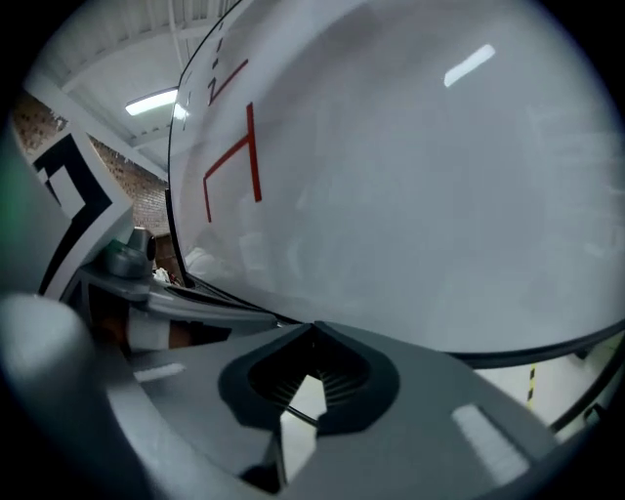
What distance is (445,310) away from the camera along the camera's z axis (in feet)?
0.311

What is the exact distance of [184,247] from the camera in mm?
386

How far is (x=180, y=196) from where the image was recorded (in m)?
0.325

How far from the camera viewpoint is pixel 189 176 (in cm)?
26.0

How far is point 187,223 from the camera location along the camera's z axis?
32.4 centimetres

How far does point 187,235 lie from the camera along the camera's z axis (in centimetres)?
34.7

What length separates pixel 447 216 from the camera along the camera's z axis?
0.084 m

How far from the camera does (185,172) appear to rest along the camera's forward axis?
0.903 feet

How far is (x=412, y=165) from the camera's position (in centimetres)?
8.8
